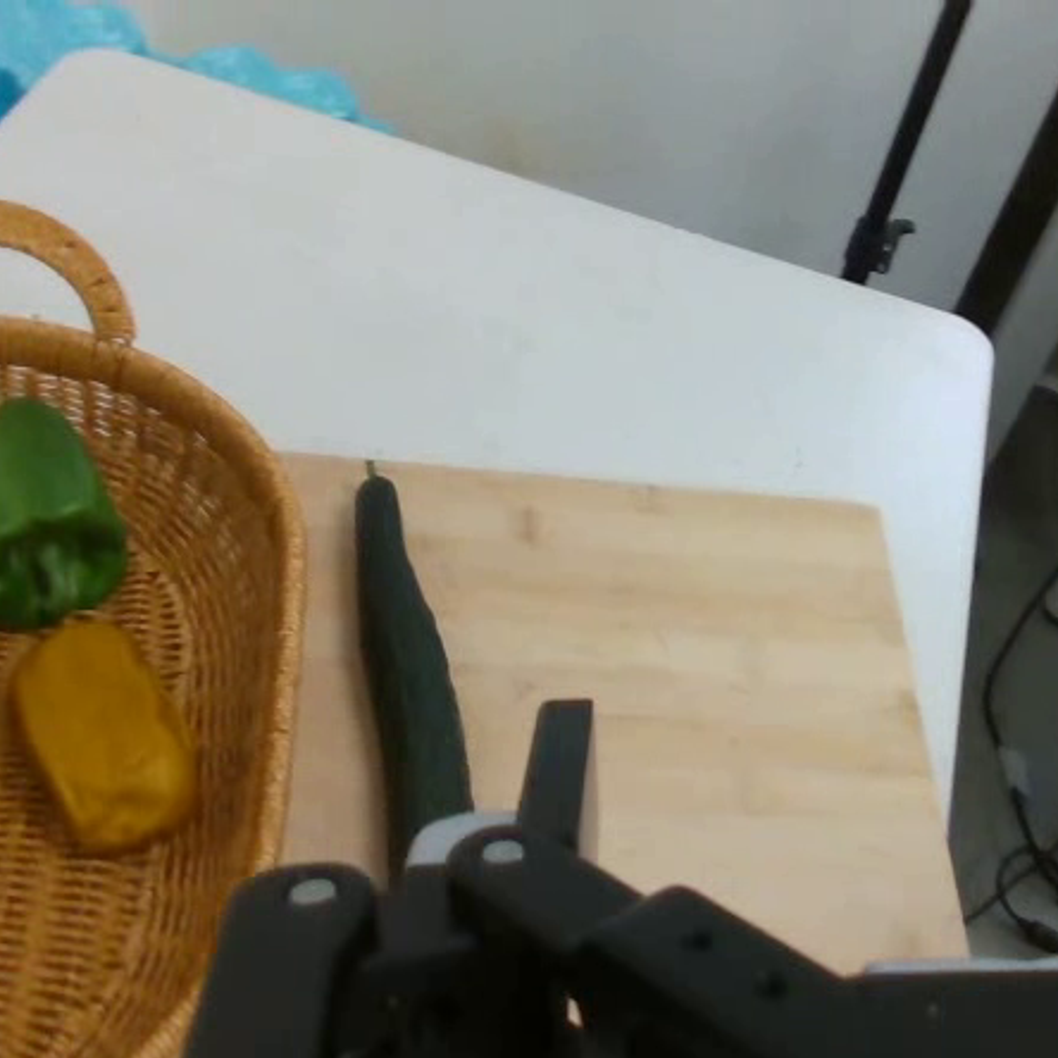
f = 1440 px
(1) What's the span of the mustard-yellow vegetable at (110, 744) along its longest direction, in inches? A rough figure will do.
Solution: 4 in
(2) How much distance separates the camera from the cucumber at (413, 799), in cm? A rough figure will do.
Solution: 57 cm
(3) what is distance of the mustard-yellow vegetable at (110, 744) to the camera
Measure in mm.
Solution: 528 mm
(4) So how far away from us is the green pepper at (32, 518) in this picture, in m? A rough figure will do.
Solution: 0.57 m
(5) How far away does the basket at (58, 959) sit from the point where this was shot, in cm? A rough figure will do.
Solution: 52 cm
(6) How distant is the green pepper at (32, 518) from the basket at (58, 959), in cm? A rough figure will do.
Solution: 17 cm
